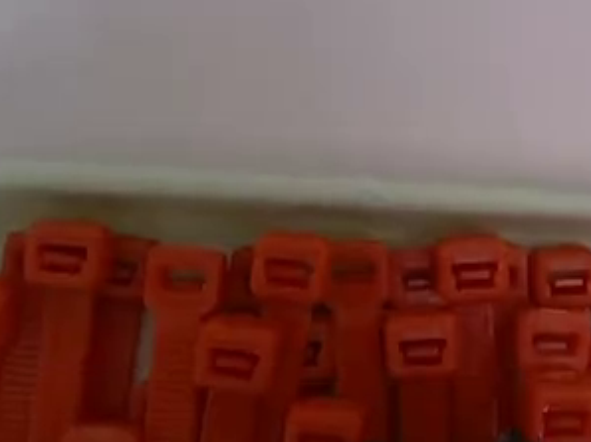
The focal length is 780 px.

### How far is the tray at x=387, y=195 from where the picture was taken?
101 millimetres, roughly.

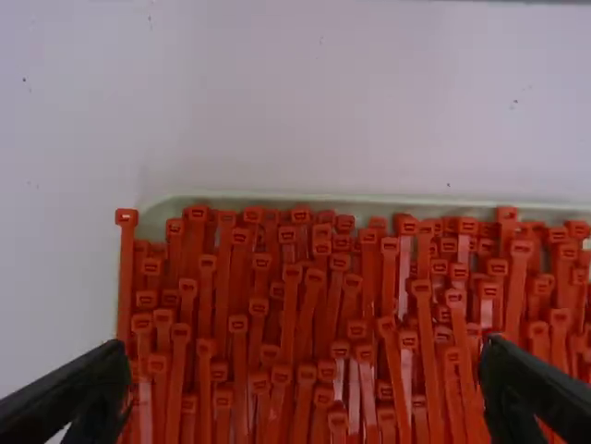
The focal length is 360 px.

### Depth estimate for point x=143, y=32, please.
Somewhere near 200 millimetres.

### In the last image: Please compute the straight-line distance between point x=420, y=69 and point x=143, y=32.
It comes to 157 millimetres.

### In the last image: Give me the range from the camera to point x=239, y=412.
170 millimetres from the camera.

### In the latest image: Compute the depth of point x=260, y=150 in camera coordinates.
About 195 millimetres.

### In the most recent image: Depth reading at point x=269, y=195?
Roughly 185 millimetres.

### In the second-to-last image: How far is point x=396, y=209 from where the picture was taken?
Roughly 101 millimetres from the viewpoint.

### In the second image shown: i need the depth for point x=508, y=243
Close to 176 millimetres.

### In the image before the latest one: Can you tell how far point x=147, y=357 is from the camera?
It's roughly 107 millimetres from the lens.

